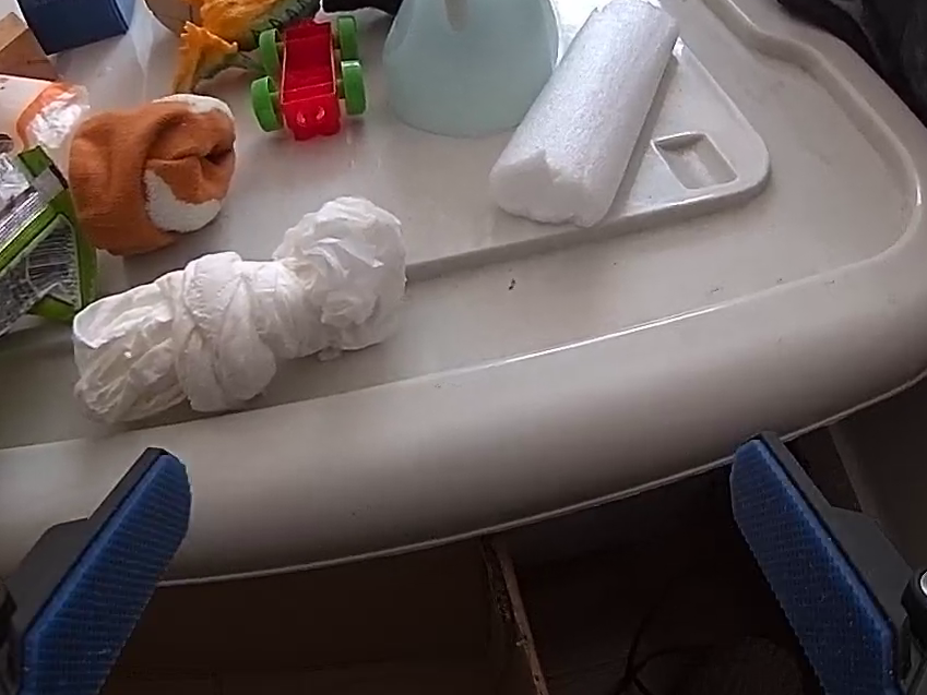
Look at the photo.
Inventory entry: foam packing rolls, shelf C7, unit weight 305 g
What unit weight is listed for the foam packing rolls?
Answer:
305 g
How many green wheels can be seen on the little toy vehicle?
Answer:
Four green wheels can be seen.
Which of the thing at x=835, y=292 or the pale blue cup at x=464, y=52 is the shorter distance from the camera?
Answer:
thing at x=835, y=292
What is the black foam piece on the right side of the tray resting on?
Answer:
The foam is white, and it rests on the raised part of the surface.
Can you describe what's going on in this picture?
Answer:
A pale plastic surface with a raised rim holds a jumble of small items, including a toy vehicle, a piece of white foam, a rolled-up orange and white fabric item and a knotted white bundle. Two blue-padded gripper jaws reach in from the bottom corners, and nothing is held between them.
